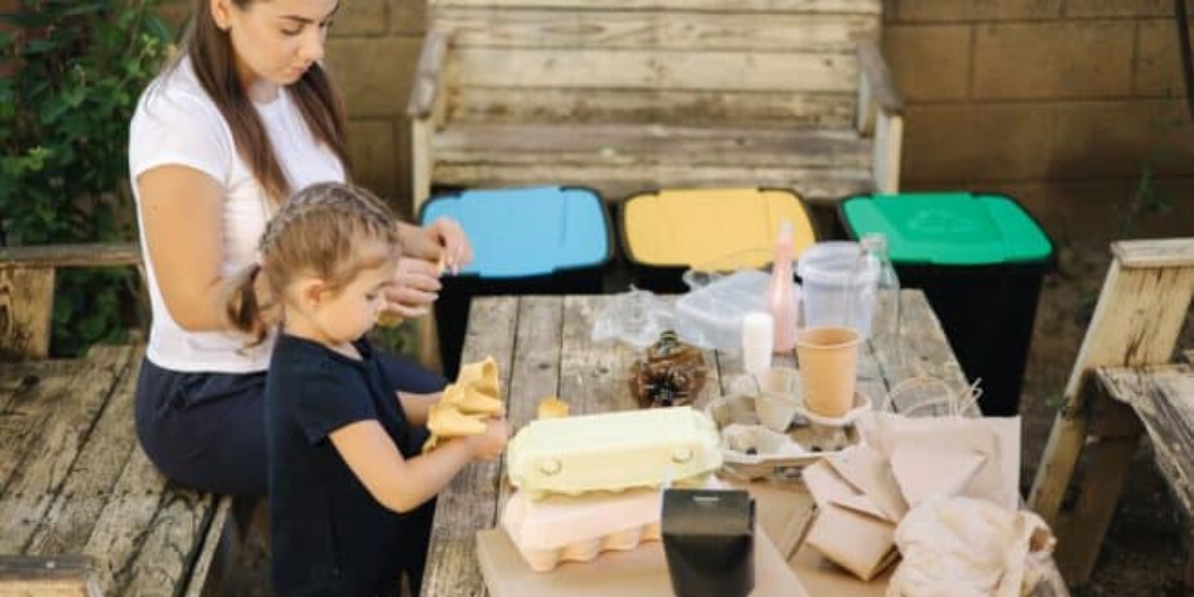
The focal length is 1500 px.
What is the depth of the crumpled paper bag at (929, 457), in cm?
239.8
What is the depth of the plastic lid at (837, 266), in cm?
344.3
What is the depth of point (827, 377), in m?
2.705
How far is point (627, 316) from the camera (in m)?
3.338
